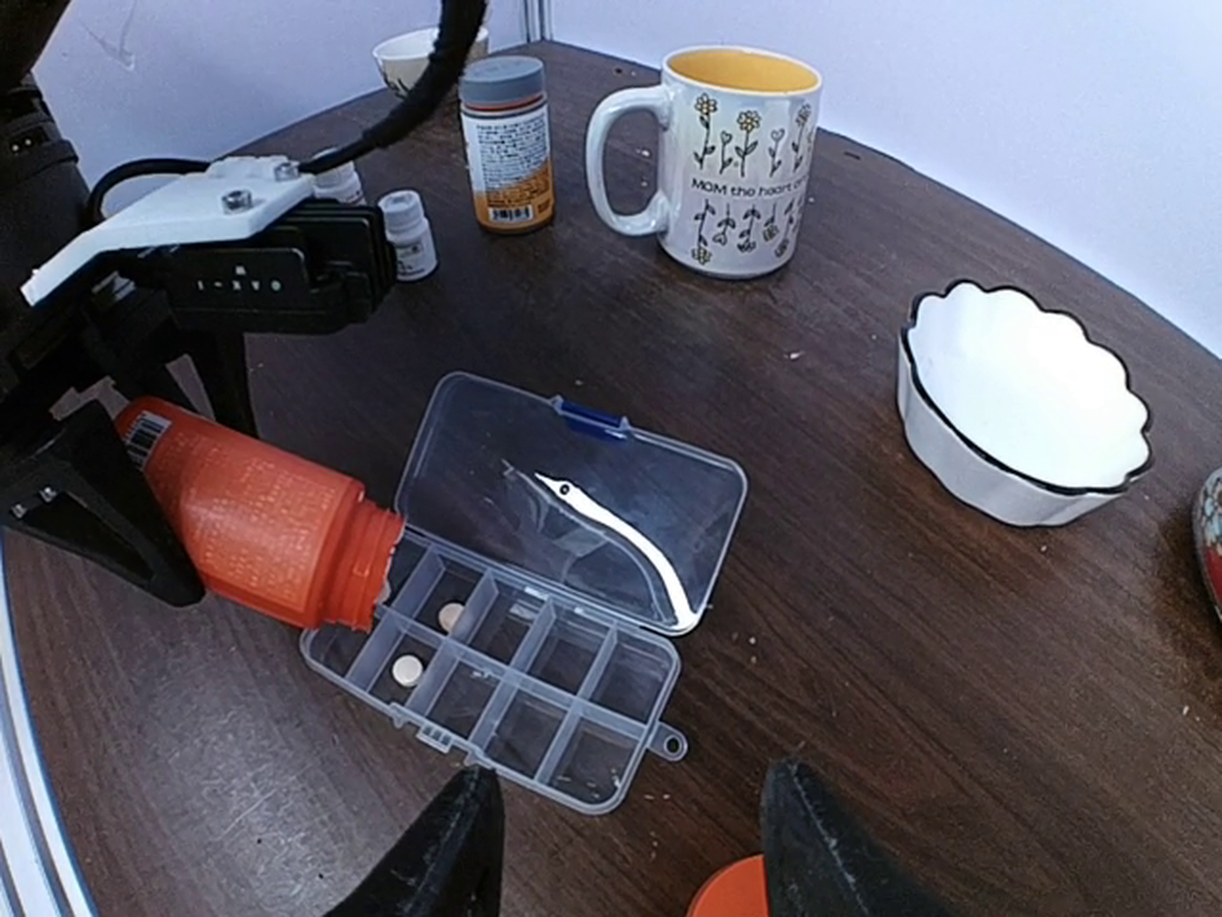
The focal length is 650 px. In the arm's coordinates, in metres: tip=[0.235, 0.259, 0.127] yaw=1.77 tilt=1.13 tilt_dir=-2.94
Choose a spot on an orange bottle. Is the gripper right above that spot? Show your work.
Orange bottle: at (281, 533)
Spot straight below the gripper: (634, 862)
Error right in the picture ≈ -0.101 m
Error up in the picture ≈ 0.075 m
Picture right, in the arm's axes = (cos(yaw), sin(yaw)) = (cos(1.77), sin(1.77)) = (-0.198, 0.980)
Picture up, in the arm's axes = (-sin(yaw), cos(yaw)) = (-0.980, -0.198)
Move = error right × picture right + error up × picture up = -0.101 × (-0.198, 0.980) + 0.075 × (-0.980, -0.198) = (-0.054, -0.114) m
Goal = tip + move = (0.235, 0.259) + (-0.054, -0.114) = (0.181, 0.145) m
Distance to move = √((-0.054)² + (-0.114)²) = 0.126 m
Lined up (within 0.02 m)? 0.126 ≥ 0.02, so no
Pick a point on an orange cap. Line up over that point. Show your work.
Orange cap: at (736, 893)
Spot straight below the gripper: (634, 862)
Error right in the picture ≈ 0.032 m
Error up in the picture ≈ -0.013 m
Picture right, in the arm's axes = (cos(yaw), sin(yaw)) = (cos(1.77), sin(1.77)) = (-0.198, 0.980)
Picture up, in the arm's axes = (-sin(yaw), cos(yaw)) = (-0.980, -0.198)
Move = error right × picture right + error up × picture up = 0.032 × (-0.198, 0.980) + (-0.013) × (-0.980, -0.198) = (0.006, 0.034) m
Goal = tip + move = (0.235, 0.259) + (0.006, 0.034) = (0.241, 0.293) m
Distance to move = √(0.006² + 0.034²) = 0.035 m
Already lined up (within 0.02 m)? 0.035 ≥ 0.02, so no
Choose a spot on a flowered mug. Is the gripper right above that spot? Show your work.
Flowered mug: at (736, 109)
Spot straight below the gripper: (634, 862)
Error right in the picture ≈ 0.055 m
Error up in the picture ≈ 0.292 m
Picture right, in the arm's axes = (cos(yaw), sin(yaw)) = (cos(1.77), sin(1.77)) = (-0.198, 0.980)
Picture up, in the arm's axes = (-sin(yaw), cos(yaw)) = (-0.980, -0.198)
Move = error right × picture right + error up × picture up = 0.055 × (-0.198, 0.980) + 0.292 × (-0.980, -0.198) = (-0.297, -0.004) m
Goal = tip + move = (0.235, 0.259) + (-0.297, -0.004) = (-0.062, 0.255) m
Distance to move = √((-0.297)² + (-0.004)²) = 0.297 m
Lined up (within 0.02 m)? 0.297 ≥ 0.02, so no
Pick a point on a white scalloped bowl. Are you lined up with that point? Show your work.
White scalloped bowl: at (1020, 411)
Spot straight below the gripper: (634, 862)
Error right in the picture ≈ 0.205 m
Error up in the picture ≈ 0.190 m
Picture right, in the arm's axes = (cos(yaw), sin(yaw)) = (cos(1.77), sin(1.77)) = (-0.198, 0.980)
Picture up, in the arm's axes = (-sin(yaw), cos(yaw)) = (-0.980, -0.198)
Move = error right × picture right + error up × picture up = 0.205 × (-0.198, 0.980) + 0.190 × (-0.980, -0.198) = (-0.227, 0.163) m
Goal = tip + move = (0.235, 0.259) + (-0.227, 0.163) = (0.008, 0.422) m
Distance to move = √((-0.227)² + 0.163²) = 0.279 m
Lined up (within 0.02 m)? 0.279 ≥ 0.02, so no
